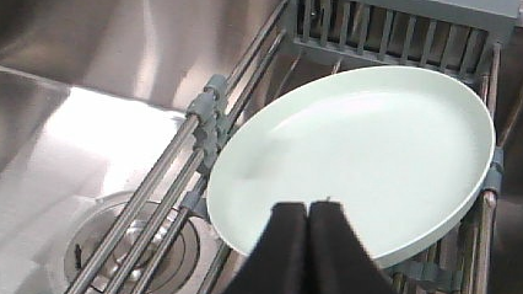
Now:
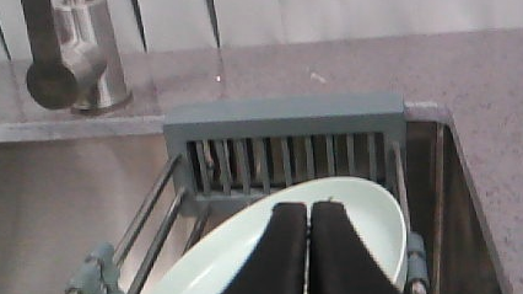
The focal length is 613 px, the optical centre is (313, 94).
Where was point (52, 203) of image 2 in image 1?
[163, 9]
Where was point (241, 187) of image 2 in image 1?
[336, 41]
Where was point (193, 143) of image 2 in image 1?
out of view
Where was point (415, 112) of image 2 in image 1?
out of view
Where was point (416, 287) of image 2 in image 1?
[488, 196]
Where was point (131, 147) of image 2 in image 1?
out of view
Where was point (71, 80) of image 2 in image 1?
out of view
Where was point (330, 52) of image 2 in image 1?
out of view
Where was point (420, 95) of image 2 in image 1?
out of view
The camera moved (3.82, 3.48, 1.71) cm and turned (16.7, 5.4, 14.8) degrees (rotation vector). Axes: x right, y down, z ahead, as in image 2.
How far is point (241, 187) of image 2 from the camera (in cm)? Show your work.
Same point in image 1: (336, 41)
Lens distortion: small
Corrected for the turn = (336, 41) rotated by (-16.7, -5.4, -14.8) degrees = (287, 223)
Shift in x = 287 - 241 = 46 px
Pixels from centre = 287 - 313 = -26 px
Depth = (focal length * move right - pixels from centre * move ahead) / shift = (613 * 3.82 - (-26) * 1.71) / 46 = (2341.66 - (-44.46)) / 46 = 2386.12 / 46 = 51.9 cm
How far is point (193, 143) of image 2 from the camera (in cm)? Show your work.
Same point in image 1: out of view, so can't triangulate
Depth by eye: about 50.1 cm
